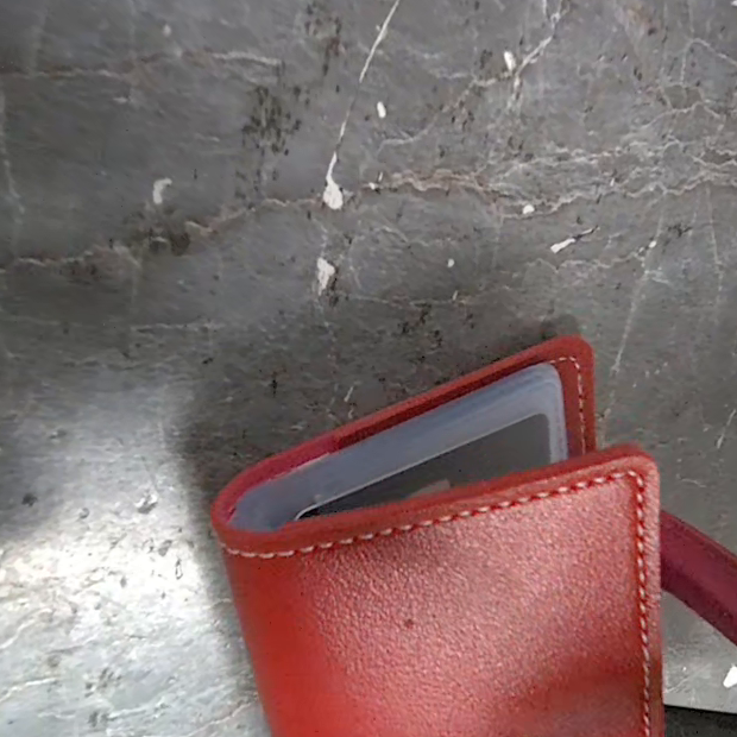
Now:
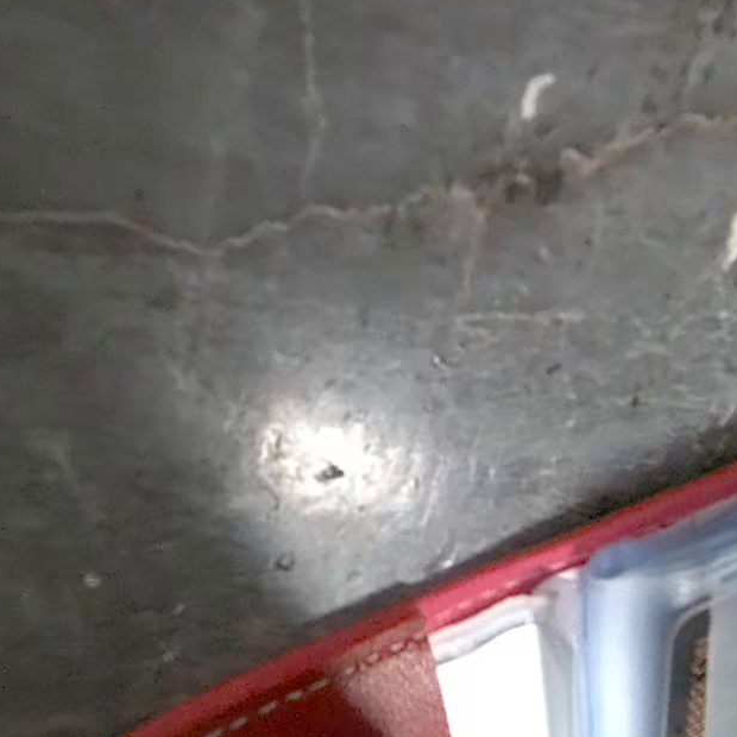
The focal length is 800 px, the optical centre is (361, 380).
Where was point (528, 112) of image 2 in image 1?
[157, 200]
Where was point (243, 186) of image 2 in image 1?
out of view
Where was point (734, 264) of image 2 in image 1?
[325, 290]
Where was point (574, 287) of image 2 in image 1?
[211, 306]
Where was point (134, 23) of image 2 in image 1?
out of view
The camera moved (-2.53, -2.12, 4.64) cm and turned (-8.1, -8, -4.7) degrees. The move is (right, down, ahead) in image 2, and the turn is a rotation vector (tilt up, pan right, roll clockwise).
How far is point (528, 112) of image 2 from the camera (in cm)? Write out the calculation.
Same point in image 1: (157, 200)
Lens distortion: small, but non-square pixels can throw off triangulation
Depth ≈ 6.9 cm
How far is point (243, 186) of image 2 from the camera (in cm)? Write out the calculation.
Same point in image 1: out of view, so can't triangulate
Depth ≈ 6.3 cm
